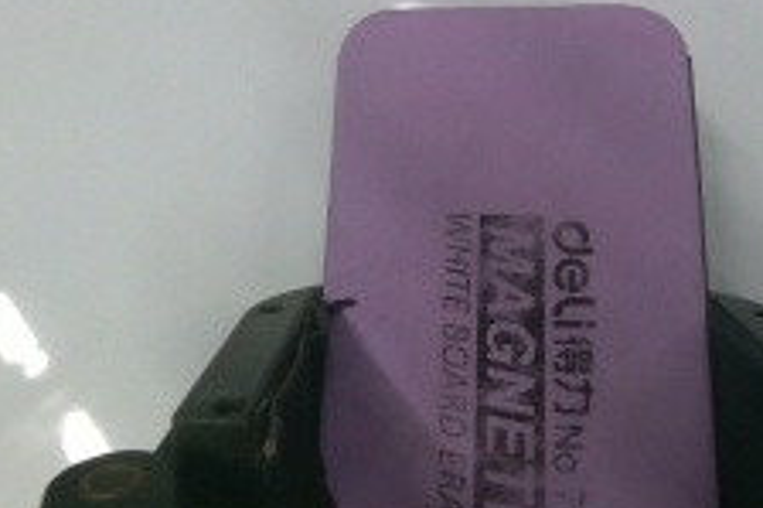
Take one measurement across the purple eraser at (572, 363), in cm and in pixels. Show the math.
Physical size ≈ 4.2 cm
Opposite edges: (328, 363), (706, 363)
Size in pixels = 706 - 328 = 378 px
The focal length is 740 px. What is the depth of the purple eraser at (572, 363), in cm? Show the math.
Depth = focal length * physical size / size in pixels = 740 * 4.2 / 378 = 8.2 cm
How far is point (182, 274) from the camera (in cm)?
12.8
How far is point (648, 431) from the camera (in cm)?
8.0
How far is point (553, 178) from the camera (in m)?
0.086
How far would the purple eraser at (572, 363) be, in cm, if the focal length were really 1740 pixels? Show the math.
Depth = focal length * physical size / size in pixels = 1740 * 4.2 / 378 = 19.3 cm
